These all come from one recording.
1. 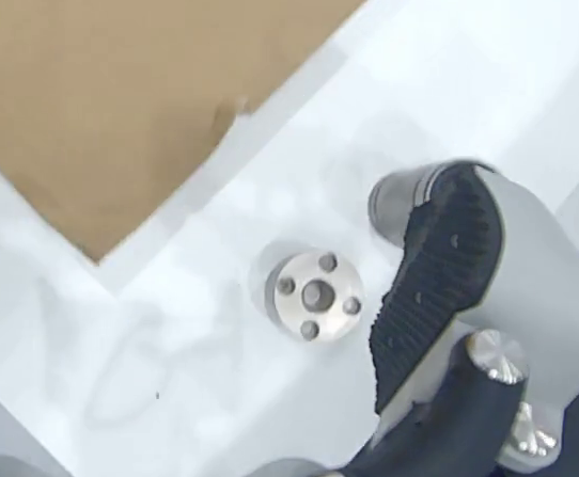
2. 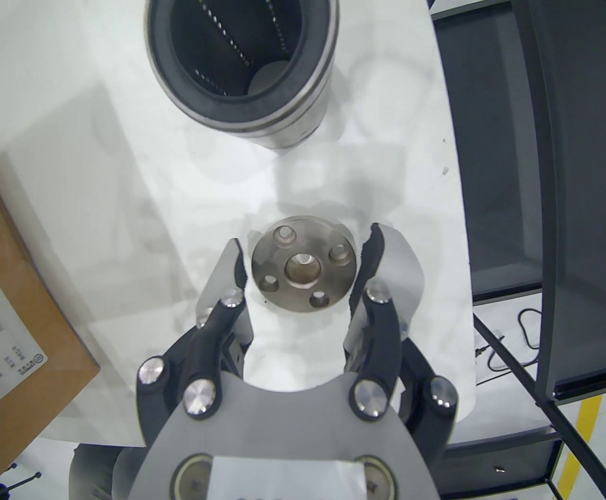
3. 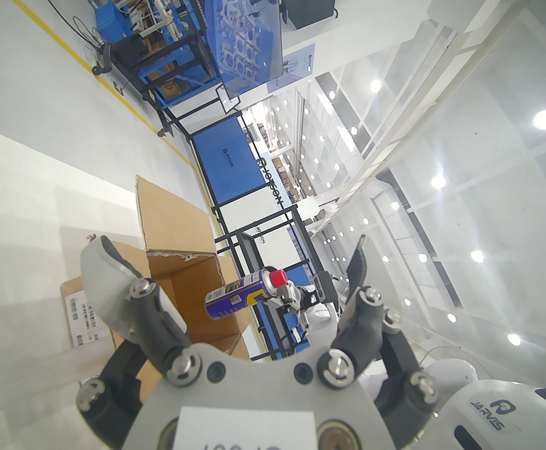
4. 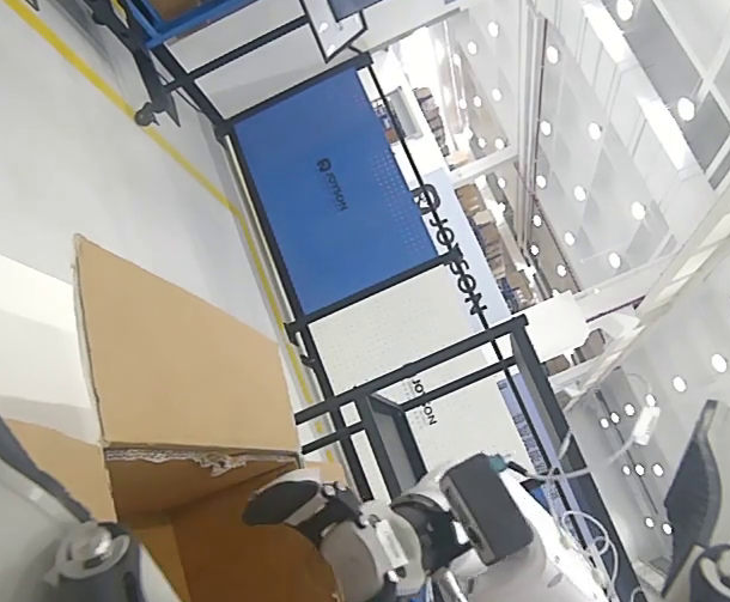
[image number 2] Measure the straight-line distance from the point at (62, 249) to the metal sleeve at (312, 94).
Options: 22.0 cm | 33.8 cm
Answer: 22.0 cm
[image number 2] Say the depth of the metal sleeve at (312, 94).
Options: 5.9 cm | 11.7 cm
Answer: 5.9 cm
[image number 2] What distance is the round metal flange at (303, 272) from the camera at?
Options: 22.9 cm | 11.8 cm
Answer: 11.8 cm
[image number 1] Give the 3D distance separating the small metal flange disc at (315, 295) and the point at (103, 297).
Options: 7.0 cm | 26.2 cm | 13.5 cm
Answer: 13.5 cm
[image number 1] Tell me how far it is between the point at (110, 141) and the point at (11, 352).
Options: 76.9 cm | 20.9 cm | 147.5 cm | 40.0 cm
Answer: 20.9 cm
